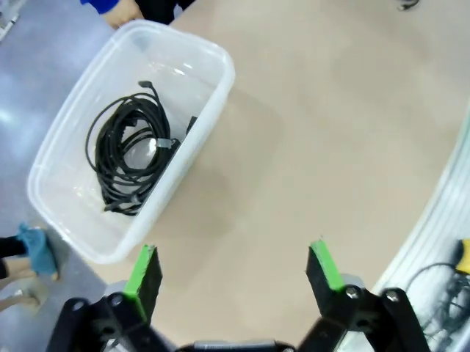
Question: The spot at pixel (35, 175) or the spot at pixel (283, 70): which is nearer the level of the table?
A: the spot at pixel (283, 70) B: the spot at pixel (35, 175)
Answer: A: the spot at pixel (283, 70)

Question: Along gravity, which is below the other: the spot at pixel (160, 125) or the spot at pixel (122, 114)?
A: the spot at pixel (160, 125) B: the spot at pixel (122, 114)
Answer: B: the spot at pixel (122, 114)

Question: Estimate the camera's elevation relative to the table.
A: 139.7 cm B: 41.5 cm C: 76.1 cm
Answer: B: 41.5 cm

